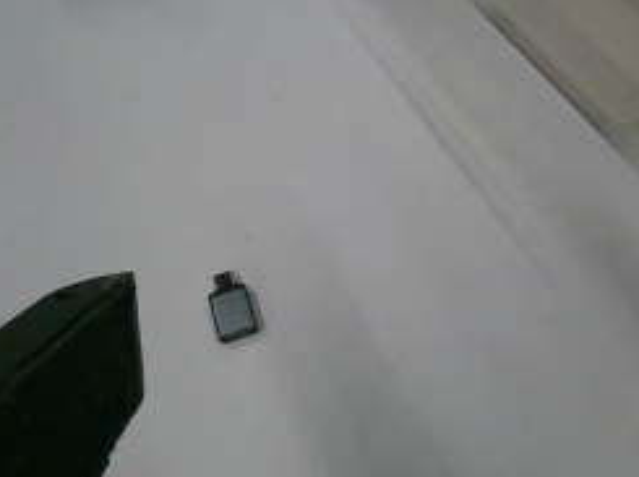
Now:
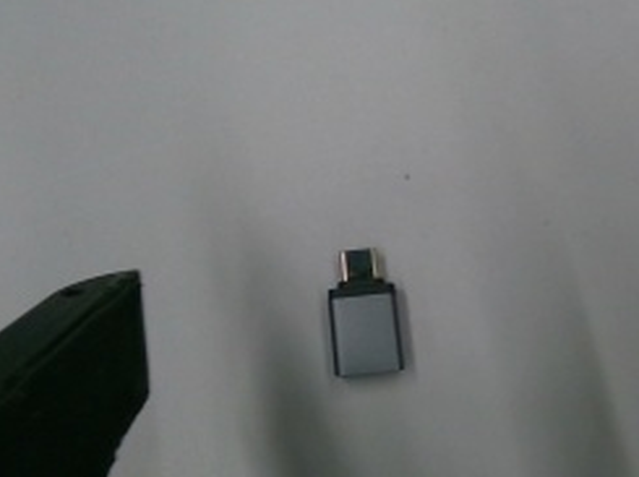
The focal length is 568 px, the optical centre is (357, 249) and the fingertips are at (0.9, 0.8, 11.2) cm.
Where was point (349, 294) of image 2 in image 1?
[220, 293]
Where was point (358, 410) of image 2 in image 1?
[235, 363]
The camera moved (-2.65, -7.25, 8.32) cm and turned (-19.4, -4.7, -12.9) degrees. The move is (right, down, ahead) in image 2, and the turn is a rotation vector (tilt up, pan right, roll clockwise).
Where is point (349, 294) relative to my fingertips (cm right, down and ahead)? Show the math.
Same point in image 1: (220, 293)
Lens distortion: small
Without the rotation = (220, 293) rotated by (19.4, 4.7, 12.9) degrees = (280, 72)
Shift in y = 72 - 294 = -222 px
Pixels from centre = 72 - 249 = -177 px
Depth = (focal length × move down - pixels from centre × move ahead) / shift = (568 × (-7.25) - (-177) × 8.32) / (-222) = (-4118 - (-1472.64)) / (-222) = -2645.36 / (-222) = 11.9 cm
Right of the camera = (x - centre x) × depth / focal length = (349 - 357) × 11.9 / 568 = -0.2 cm
Down from the camera = (y - centre y) × depth / focal length = (294 - 249) × 11.9 / 568 = 0.9 cm
From the fingertips = (right, down, depth) - fingertips = (-0.2, 0.9, 11.9) - (0.9, 0.8, 11.2) = (-1.1, 0.1, 0.7) cm
Between the fingers? maybe
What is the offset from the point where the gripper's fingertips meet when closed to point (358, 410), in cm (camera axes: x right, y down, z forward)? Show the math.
Same point in image 1: (235, 363)
Lens distortion: small
Without the rotation = (235, 363) rotated by (19.4, 4.7, 12.9) degrees = (283, 145)
Shift in y = 145 - 410 = -265 px
Pixels from centre = 145 - 249 = -104 px
Depth = (focal length × move down - pixels from centre × move ahead) / shift = (568 × (-7.25) - (-104) × 8.32) / (-265) = (-4118 - (-865.28)) / (-265) = -3252.72 / (-265) = 12.3 cm
Right of the camera = (x - centre x) × depth / focal length = (358 - 357) × 12.3 / 568 = 0.0 cm
Down from the camera = (y - centre y) × depth / focal length = (410 - 249) × 12.3 / 568 = 3.5 cm
From the fingertips = (right, down, depth) - fingertips = (0.0, 3.5, 12.3) - (0.9, 0.8, 11.2) = (-0.9, 2.7, 1.1) cm
Between the fingers? no
